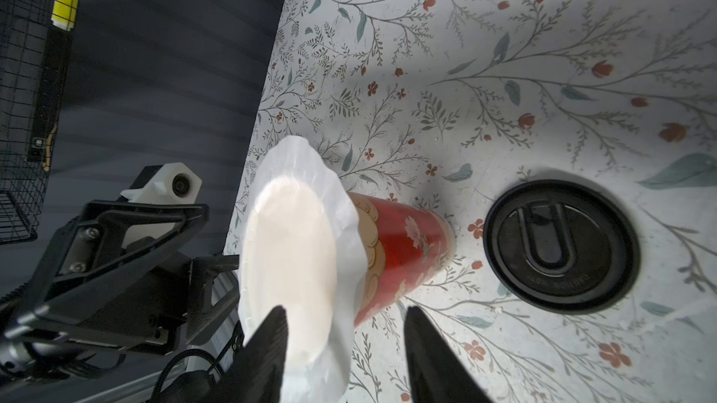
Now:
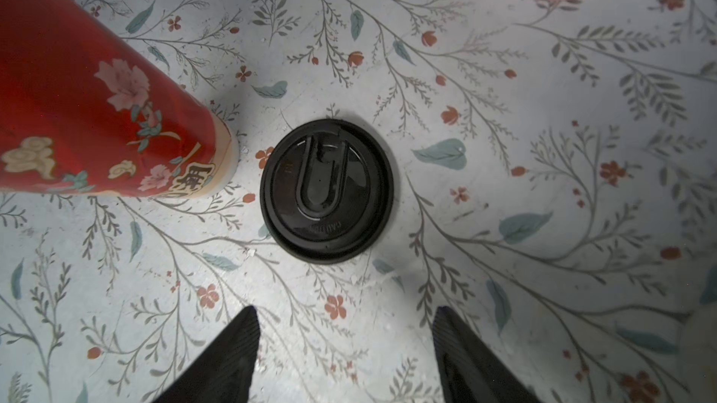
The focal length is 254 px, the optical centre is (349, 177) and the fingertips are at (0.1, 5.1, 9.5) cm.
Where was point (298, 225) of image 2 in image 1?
[541, 283]
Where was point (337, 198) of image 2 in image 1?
[573, 253]
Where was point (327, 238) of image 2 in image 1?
[579, 291]
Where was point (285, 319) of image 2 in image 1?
[559, 369]
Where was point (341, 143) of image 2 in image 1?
[555, 205]
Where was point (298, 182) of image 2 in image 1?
[525, 247]
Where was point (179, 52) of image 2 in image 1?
[379, 171]
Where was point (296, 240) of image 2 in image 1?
[545, 296]
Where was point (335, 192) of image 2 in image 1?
[568, 248]
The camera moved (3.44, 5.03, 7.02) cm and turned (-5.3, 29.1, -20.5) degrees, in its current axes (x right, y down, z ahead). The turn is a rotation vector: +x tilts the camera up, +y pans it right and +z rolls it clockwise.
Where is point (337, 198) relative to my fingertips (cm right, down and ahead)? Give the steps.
In image 1: (573, 253)
Lens distortion: small
Corrected for the turn = (573, 253) rotated by (5.3, -29.1, 20.5) degrees = (378, 251)
Parallax in y = 251 − 198 = 53 px
Pixels from centre = 251 − 177 = 74 px
Depth = (focal length × move down − pixels from centre × move ahead) / parallax = (254 × 5.03 − 74 × 7.02) / 53 = (1277.62 − 519.48) / 53 = 758.14 / 53 = 14.3 cm
Right of the camera = (x − centre x) × depth / focal length = (337 − 349) × 14.3 / 254 = -0.7 cm
Down from the camera = (y − centre y) × depth / focal length = (198 − 177) × 14.3 / 254 = 1.2 cm
Offset = (right, down, depth) − fingertips = (-0.7, 1.2, 14.3) − (0.1, 5.1, 9.5) = (-0.8, -3.9, 4.8) cm
Would the fingertips close on that exact spot? no
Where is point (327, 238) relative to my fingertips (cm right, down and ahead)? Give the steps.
In image 1: (579, 291)
Lens distortion: small
Corrected for the turn = (579, 291) rotated by (5.3, -29.1, 20.5) degrees = (372, 279)
Parallax in x = 372 − 327 = 45 px
Pixels from centre = 372 − 349 = 23 px
Depth = (focal length × move right − pixels from centre × move ahead) / parallax = (254 × 3.44 − 23 × 7.02) / 45 = (873.76 − 161.46) / 45 = 712.3 / 45 = 15.8 cm
Right of the camera ≈ -1.4 cm
Down from the camera ≈ 3.6 cm
Offset = (right, down, depth) − fingertips = (-1.4, 3.6, 15.8) − (0.1, 5.1, 9.5) = (-1.5, -1.5, 6.3) cm
Would the fingertips close on that exact spot? no
